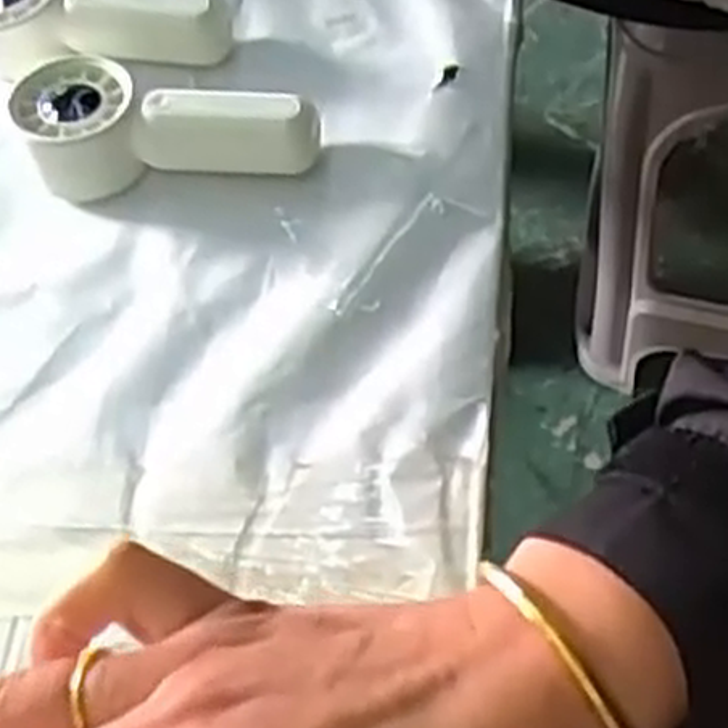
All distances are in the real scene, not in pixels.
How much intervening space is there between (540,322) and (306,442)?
0.922 m

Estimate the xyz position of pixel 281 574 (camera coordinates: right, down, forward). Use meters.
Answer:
(-0.024, 0.063, 0.394)

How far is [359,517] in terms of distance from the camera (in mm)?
399

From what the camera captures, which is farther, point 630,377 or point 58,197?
point 630,377

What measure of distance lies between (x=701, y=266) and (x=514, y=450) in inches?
11.66

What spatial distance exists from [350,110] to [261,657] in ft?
0.846

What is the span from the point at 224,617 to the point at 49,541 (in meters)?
0.121

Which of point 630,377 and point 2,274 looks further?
point 630,377

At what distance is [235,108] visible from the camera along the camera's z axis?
465mm

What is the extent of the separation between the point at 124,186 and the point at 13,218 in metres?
0.042

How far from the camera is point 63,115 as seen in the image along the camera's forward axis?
47.7 centimetres

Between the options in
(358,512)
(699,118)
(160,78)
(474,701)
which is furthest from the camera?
(699,118)

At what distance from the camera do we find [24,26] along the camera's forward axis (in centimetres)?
51.4

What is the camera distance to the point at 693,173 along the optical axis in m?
1.327

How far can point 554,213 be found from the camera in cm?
137.5

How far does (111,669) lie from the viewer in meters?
0.306

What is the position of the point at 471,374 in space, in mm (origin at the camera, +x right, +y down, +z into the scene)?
(36, 3, 422)

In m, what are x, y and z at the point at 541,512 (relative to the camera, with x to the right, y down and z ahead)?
(0.168, 0.140, 1.181)

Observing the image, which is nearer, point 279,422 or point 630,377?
point 279,422

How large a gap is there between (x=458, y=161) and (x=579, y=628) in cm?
23.2

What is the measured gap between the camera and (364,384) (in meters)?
0.425

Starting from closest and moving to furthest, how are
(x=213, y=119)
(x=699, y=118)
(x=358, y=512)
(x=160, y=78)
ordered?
1. (x=358, y=512)
2. (x=213, y=119)
3. (x=160, y=78)
4. (x=699, y=118)

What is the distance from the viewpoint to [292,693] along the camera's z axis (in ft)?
0.929
